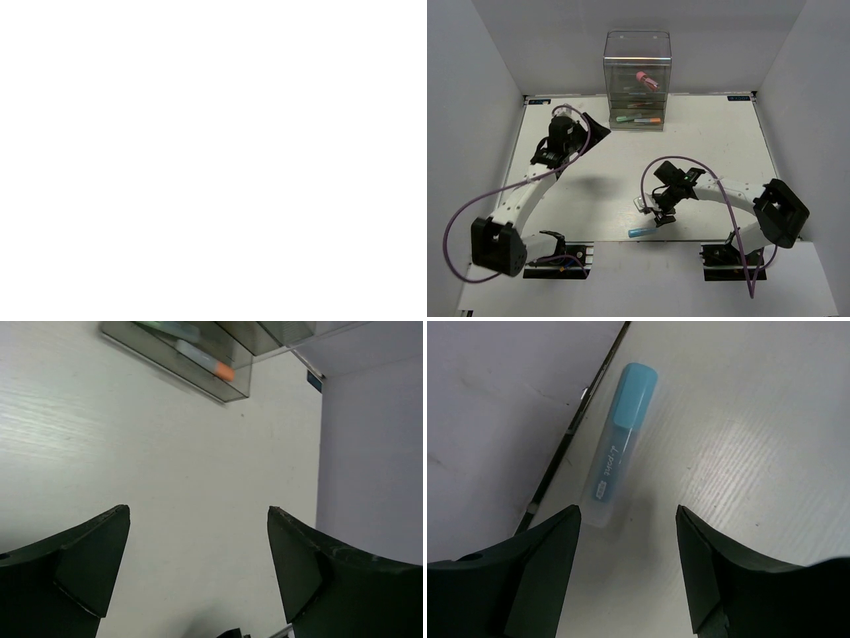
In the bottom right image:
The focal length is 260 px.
The distance separating the marker at x=622, y=440 from the fingertips is 5.6 centimetres.
The distance separating the dark strip at x=569, y=440 from the fingertips is 7.7 centimetres.
